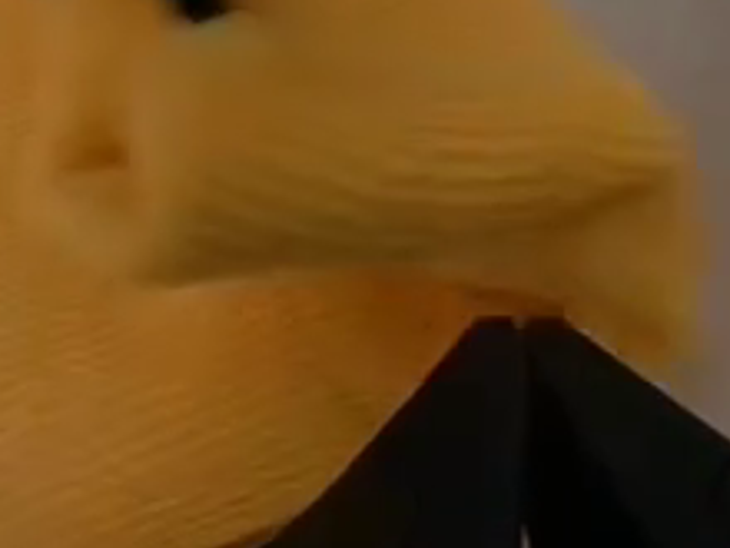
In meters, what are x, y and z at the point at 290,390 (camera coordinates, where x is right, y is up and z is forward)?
(-0.008, -0.012, 0.115)

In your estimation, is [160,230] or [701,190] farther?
[701,190]

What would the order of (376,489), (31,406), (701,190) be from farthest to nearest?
1. (701,190)
2. (31,406)
3. (376,489)

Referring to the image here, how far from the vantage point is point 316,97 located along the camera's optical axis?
8.9 cm

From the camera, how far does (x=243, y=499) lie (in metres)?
0.11

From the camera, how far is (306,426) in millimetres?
113

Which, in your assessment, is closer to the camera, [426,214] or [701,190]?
[426,214]

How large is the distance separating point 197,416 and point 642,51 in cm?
8.5

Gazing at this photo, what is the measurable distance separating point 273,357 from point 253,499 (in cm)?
1.5

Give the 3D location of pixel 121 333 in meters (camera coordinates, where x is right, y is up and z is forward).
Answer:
(-0.026, -0.006, 0.120)

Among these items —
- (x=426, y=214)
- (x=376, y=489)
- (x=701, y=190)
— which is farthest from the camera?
(x=701, y=190)

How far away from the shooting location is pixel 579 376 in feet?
0.29

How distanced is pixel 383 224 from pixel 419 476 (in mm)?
25

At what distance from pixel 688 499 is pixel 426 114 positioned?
1.55 inches

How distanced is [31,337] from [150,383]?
15 millimetres

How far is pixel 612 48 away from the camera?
0.16 metres

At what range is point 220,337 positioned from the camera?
118mm

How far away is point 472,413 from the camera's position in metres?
0.08

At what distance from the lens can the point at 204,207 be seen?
0.281 feet

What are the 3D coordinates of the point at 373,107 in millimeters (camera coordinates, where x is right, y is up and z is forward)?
(1, 14, 90)

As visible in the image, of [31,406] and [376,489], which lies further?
[31,406]

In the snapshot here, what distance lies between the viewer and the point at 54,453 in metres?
0.12
